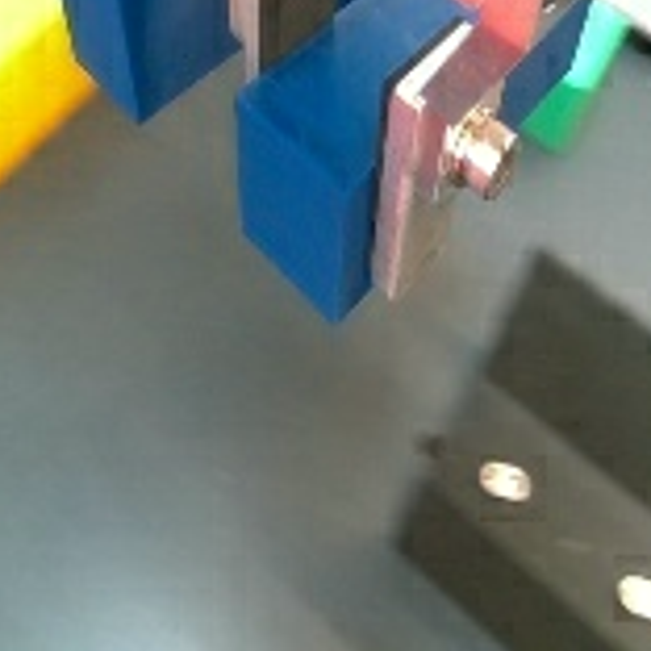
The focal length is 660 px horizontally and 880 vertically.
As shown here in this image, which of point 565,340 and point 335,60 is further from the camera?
point 565,340

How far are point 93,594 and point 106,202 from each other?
119mm

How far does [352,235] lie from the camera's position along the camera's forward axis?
0.13 meters

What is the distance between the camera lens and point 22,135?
0.26 m

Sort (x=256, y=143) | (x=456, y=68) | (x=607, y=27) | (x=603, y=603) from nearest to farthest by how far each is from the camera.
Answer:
1. (x=456, y=68)
2. (x=256, y=143)
3. (x=603, y=603)
4. (x=607, y=27)

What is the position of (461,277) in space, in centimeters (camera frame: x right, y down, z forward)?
(5.4, -1.4, 26.4)

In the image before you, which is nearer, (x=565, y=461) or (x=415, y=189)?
(x=415, y=189)

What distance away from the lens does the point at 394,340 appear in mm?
249

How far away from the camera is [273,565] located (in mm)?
211

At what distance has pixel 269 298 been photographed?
9.89 inches

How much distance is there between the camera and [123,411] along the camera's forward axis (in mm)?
227

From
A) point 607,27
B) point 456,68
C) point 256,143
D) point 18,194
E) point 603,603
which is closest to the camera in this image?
point 456,68

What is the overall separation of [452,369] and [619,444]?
0.06 metres

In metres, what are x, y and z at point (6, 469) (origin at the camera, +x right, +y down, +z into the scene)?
(-0.107, 0.036, 0.214)

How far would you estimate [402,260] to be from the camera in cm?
13.5

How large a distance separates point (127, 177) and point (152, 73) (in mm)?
98

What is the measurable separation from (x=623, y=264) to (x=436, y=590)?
13.5 cm

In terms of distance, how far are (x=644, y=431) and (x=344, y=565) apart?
0.10 meters

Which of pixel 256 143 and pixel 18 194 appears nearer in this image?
pixel 256 143

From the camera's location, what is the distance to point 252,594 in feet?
0.68

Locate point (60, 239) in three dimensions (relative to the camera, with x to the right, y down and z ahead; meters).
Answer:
(-0.104, -0.025, 0.253)

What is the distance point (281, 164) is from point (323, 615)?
118 millimetres

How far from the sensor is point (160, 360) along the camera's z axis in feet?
0.78
